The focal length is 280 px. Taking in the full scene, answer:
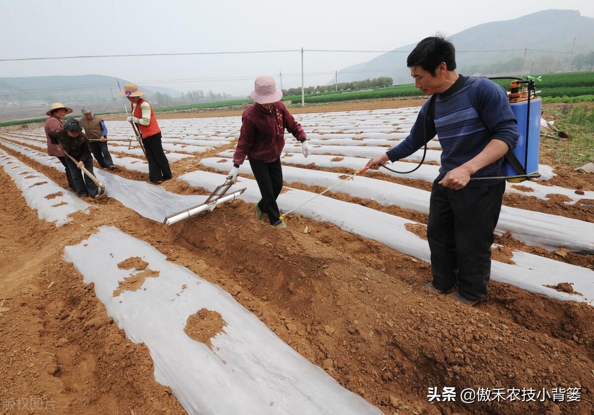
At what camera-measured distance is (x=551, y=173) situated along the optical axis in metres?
3.62

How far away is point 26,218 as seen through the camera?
4.43 m

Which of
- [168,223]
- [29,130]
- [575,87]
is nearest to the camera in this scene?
[168,223]

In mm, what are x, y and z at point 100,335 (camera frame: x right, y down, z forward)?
(-1353, 881, 1949)

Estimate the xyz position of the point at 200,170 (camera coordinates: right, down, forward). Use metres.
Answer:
(-1.82, -0.69, 5.31)

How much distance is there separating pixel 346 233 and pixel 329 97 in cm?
2656

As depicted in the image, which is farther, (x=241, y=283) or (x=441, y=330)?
(x=241, y=283)

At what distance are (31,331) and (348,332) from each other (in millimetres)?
2269

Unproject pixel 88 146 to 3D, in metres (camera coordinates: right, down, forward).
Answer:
(-3.59, -1.06, 4.86)

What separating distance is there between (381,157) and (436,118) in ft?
1.66

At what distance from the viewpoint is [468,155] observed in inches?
63.5

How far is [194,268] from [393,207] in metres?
2.32

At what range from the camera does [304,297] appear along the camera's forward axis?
2182 millimetres

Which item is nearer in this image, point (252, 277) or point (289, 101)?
point (252, 277)

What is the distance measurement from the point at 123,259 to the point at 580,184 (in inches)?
203

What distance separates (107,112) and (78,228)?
57090 mm

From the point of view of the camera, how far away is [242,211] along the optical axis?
3516 millimetres

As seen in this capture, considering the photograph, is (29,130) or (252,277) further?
(29,130)

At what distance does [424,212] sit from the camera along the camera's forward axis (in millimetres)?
3164

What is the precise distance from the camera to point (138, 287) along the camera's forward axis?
88.4 inches

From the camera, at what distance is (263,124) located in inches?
106

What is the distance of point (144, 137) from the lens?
4570 millimetres

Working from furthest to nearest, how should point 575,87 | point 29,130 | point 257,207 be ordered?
1. point 29,130
2. point 575,87
3. point 257,207
